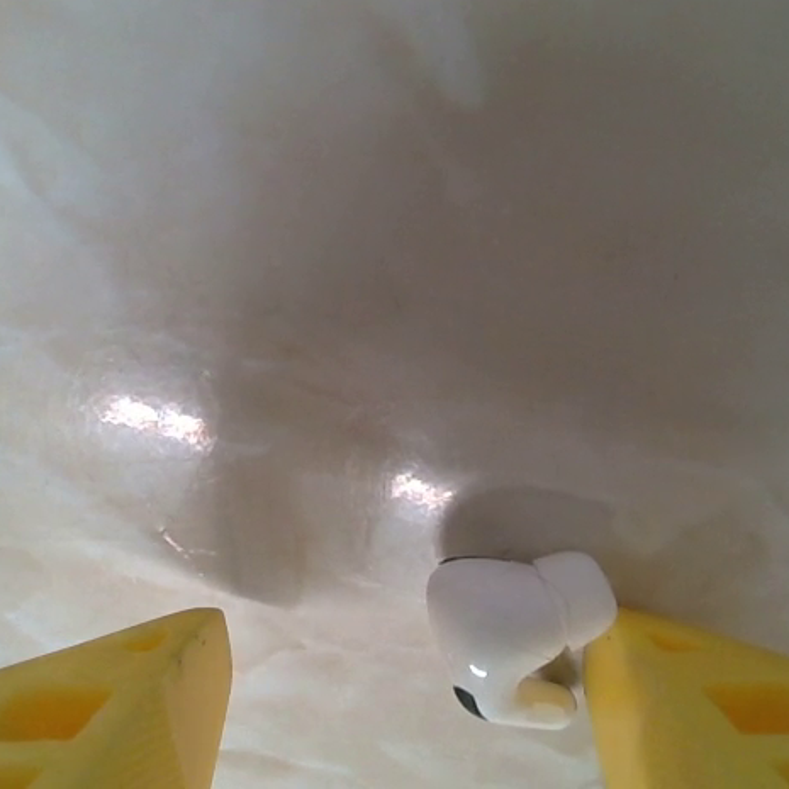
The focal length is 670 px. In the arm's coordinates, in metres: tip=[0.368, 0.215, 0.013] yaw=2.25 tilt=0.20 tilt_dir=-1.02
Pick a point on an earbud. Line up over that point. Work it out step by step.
Earbud: pixel (513, 628)
Where the gripper would land: (411, 624)
Error right in the image ≈ 0.014 m
Error up in the image ≈ 0.013 m
Image right, in the arm's axes = (cos(yaw), sin(yaw)) = (cos(2.25), sin(2.25)) = (-0.628, 0.778)
Image up, in the arm's axes = (-sin(yaw), cos(yaw)) = (-0.778, -0.628)
Move = error right · image right + error up · image up = 0.014 · (-0.628, 0.778) + 0.013 · (-0.778, -0.628) = (-0.019, 0.003) m
Goal = tip + move = (0.368, 0.215) + (-0.019, 0.003) = (0.349, 0.218) m
Length of the move = √((-0.019)² + 0.003²) = 0.019 m
Already lined up (within 0.02 m)? 0.019 < 0.02, so yes
